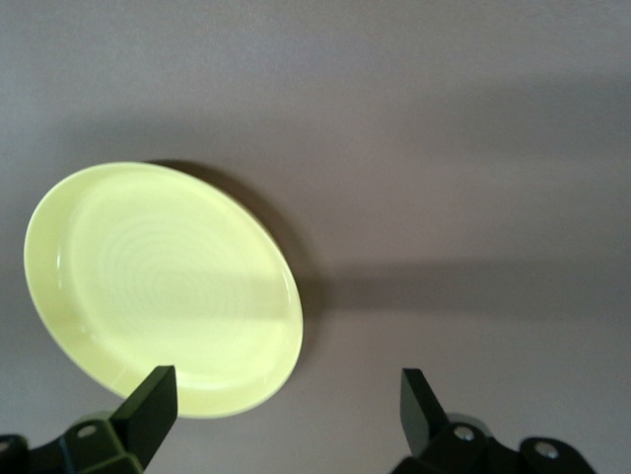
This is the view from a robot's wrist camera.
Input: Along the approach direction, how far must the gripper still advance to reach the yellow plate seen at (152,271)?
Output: Close to 0.09 m.
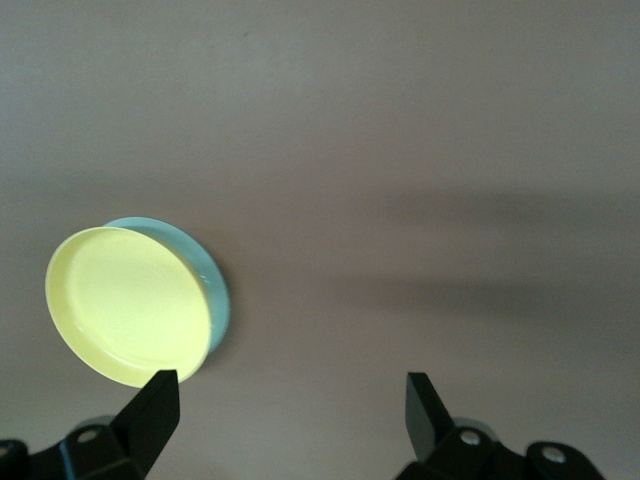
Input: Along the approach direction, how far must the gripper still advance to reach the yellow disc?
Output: Close to 0.24 m.
